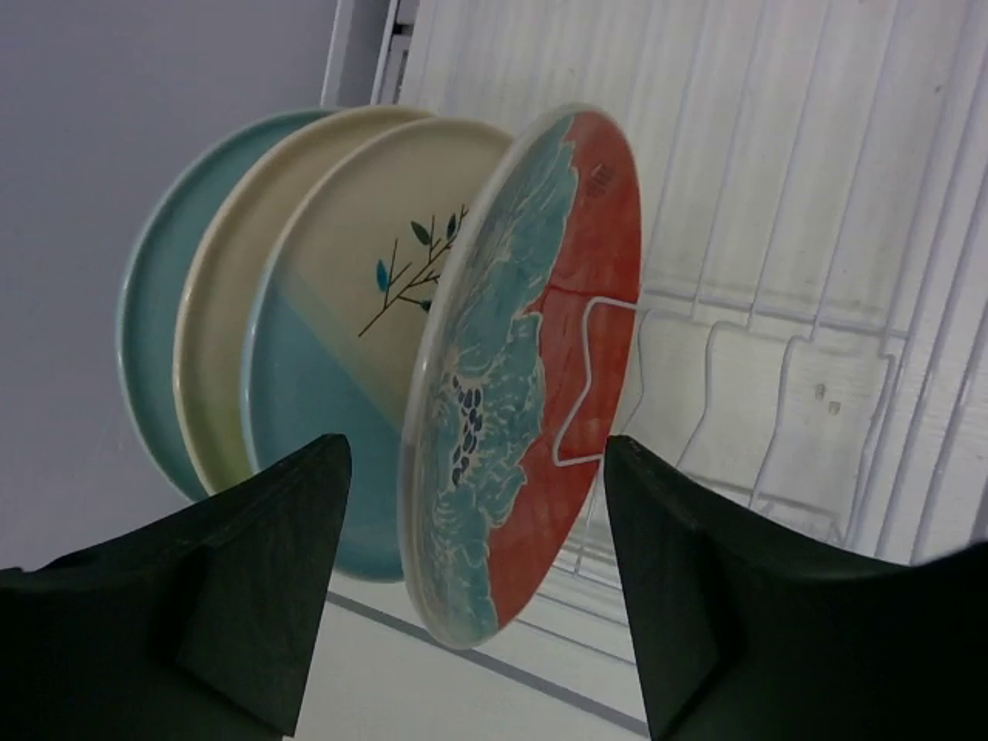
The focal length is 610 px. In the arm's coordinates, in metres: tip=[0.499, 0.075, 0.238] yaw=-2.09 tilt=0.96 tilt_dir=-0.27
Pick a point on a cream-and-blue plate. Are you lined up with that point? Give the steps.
Cream-and-blue plate: at (332, 324)
Going straight down, the gripper lands at: (614, 417)
Gap right in the image ≈ -0.077 m
Gap up in the image ≈ 0.040 m
Image right, in the arm's axes = (cos(yaw), sin(yaw)) = (cos(-2.09), sin(-2.09)) = (-0.496, -0.868)
Image up, in the arm's axes = (-sin(yaw), cos(yaw)) = (0.868, -0.496)
Move = gap right * image right + gap up * image up = -0.077 * (-0.496, -0.868) + 0.040 * (0.868, -0.496) = (0.073, 0.047) m
Goal = tip + move = (0.499, 0.075) + (0.073, 0.047) = (0.572, 0.122) m
Length of the move = sqrt(0.073^2 + 0.047^2) = 0.087 m
Lined up (within 0.02 m)? 0.087 >= 0.02, so no
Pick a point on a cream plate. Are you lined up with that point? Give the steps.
Cream plate: at (216, 324)
Going straight down, the gripper lands at: (614, 417)
Gap right in the image ≈ -0.109 m
Gap up in the image ≈ 0.039 m
Image right, in the arm's axes = (cos(yaw), sin(yaw)) = (cos(-2.09), sin(-2.09)) = (-0.496, -0.868)
Image up, in the arm's axes = (-sin(yaw), cos(yaw)) = (0.868, -0.496)
Move = gap right * image right + gap up * image up = -0.109 * (-0.496, -0.868) + 0.039 * (0.868, -0.496) = (0.088, 0.075) m
Goal = tip + move = (0.499, 0.075) + (0.088, 0.075) = (0.587, 0.150) m
Length of the move = sqrt(0.088^2 + 0.075^2) = 0.116 m
Lined up (within 0.02 m)? 0.116 >= 0.02, so no
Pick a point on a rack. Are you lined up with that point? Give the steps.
Rack: at (741, 388)
Going straight down, the gripper lands at: (614, 417)
Gap right in the image ≈ 0.071 m
Gap up in the image ≈ 0.017 m
Image right, in the arm's axes = (cos(yaw), sin(yaw)) = (cos(-2.09), sin(-2.09)) = (-0.496, -0.868)
Image up, in the arm's axes = (-sin(yaw), cos(yaw)) = (0.868, -0.496)
Move = gap right * image right + gap up * image up = 0.071 * (-0.496, -0.868) + 0.017 * (0.868, -0.496) = (-0.020, -0.070) m
Goal = tip + move = (0.499, 0.075) + (-0.020, -0.070) = (0.479, 0.005) m
Length of the move = sqrt((-0.020)^2 + (-0.070)^2) = 0.073 m
Lined up (within 0.02 m)? 0.073 >= 0.02, so no
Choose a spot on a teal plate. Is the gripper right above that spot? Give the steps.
Teal plate: at (145, 340)
Going straight down, the gripper lands at: (614, 417)
Gap right in the image ≈ -0.139 m
Gap up in the image ≈ 0.034 m
Image right, in the arm's axes = (cos(yaw), sin(yaw)) = (cos(-2.09), sin(-2.09)) = (-0.496, -0.868)
Image up, in the arm's axes = (-sin(yaw), cos(yaw)) = (0.868, -0.496)
Move = gap right * image right + gap up * image up = -0.139 * (-0.496, -0.868) + 0.034 * (0.868, -0.496) = (0.098, 0.104) m
Goal = tip + move = (0.499, 0.075) + (0.098, 0.104) = (0.597, 0.179) m
Length of the move = sqrt(0.098^2 + 0.104^2) = 0.143 m
Lined up (within 0.02 m)? 0.143 >= 0.02, so no
